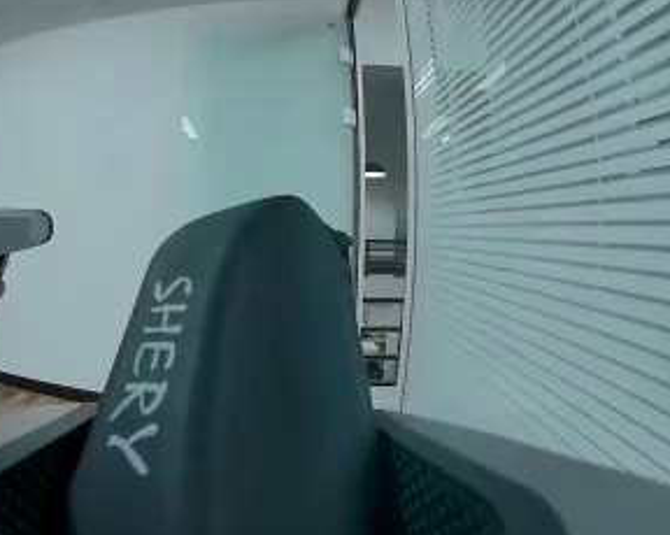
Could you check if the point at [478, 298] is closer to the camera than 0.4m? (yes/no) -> no
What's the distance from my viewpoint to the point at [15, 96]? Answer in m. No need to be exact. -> 1.5
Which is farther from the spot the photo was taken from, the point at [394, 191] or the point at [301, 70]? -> point at [394, 191]
